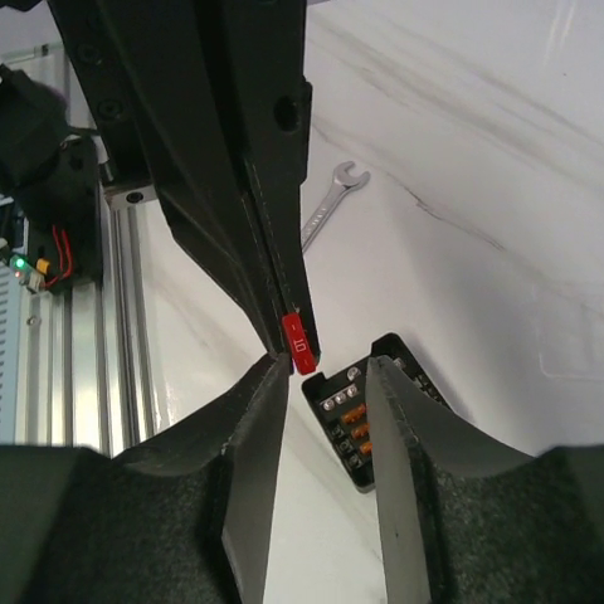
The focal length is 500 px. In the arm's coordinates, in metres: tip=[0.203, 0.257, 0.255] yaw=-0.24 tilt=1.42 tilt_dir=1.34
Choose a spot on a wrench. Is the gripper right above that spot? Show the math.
Wrench: at (345, 183)
Going straight down, the gripper lands at: (348, 502)
Offset right in the image ≈ 0.000 m
Offset up in the image ≈ 0.300 m
Image right, in the arm's axes = (cos(yaw), sin(yaw)) = (cos(-0.24), sin(-0.24)) = (0.971, -0.238)
Image up, in the arm's axes = (-sin(yaw), cos(yaw)) = (0.238, 0.971)
Move = offset right · image right + offset up · image up = 0.000 · (0.971, -0.238) + 0.300 · (0.238, 0.971) = (0.071, 0.291) m
Goal = tip + move = (0.203, 0.257) + (0.071, 0.291) = (0.274, 0.548) m
Distance to move = √(0.071² + 0.291²) = 0.300 m
Lined up (within 0.02 m)? 0.300 ≥ 0.02, so no
